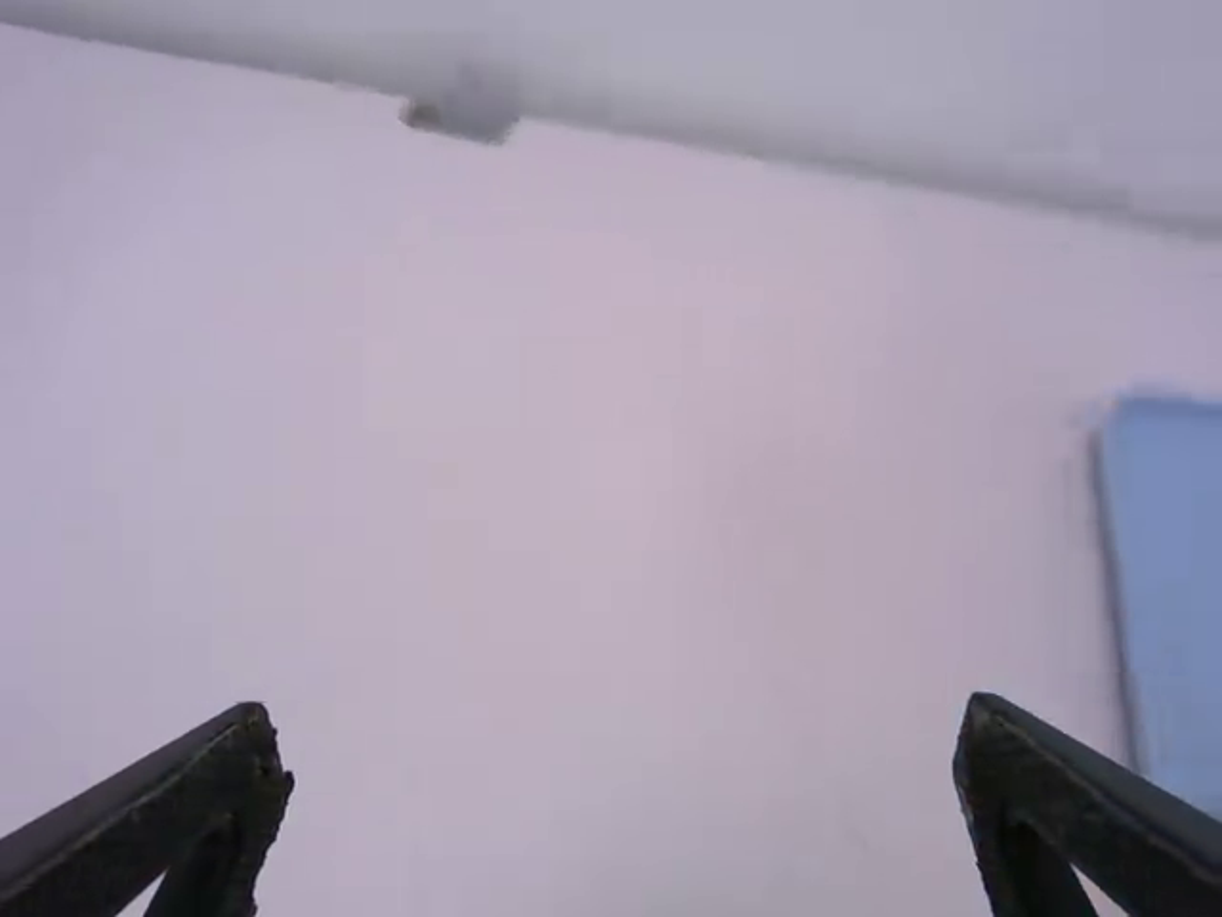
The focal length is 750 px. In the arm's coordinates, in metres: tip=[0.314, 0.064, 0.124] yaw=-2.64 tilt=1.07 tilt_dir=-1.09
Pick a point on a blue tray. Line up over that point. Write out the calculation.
Blue tray: pixel (1175, 575)
Spot straight below the gripper: (604, 888)
Error right in the picture ~ 0.225 m
Error up in the picture ~ 0.106 m
Picture right, in the arm's axes = (cos(yaw), sin(yaw)) = (cos(-2.64), sin(-2.64)) = (-0.877, -0.481)
Picture up, in the arm's axes = (-sin(yaw), cos(yaw)) = (0.481, -0.877)
Move = error right * picture right + error up * picture up = 0.225 * (-0.877, -0.481) + 0.106 * (0.481, -0.877) = (-0.146, -0.201) m
Target = tip + move = (0.314, 0.064) + (-0.146, -0.201) = (0.168, -0.137) m
Distance to move = sqrt((-0.146)**2 + (-0.201)**2) = 0.248 m
Lined up already (within 0.02 m)? 0.248 >= 0.02, so no
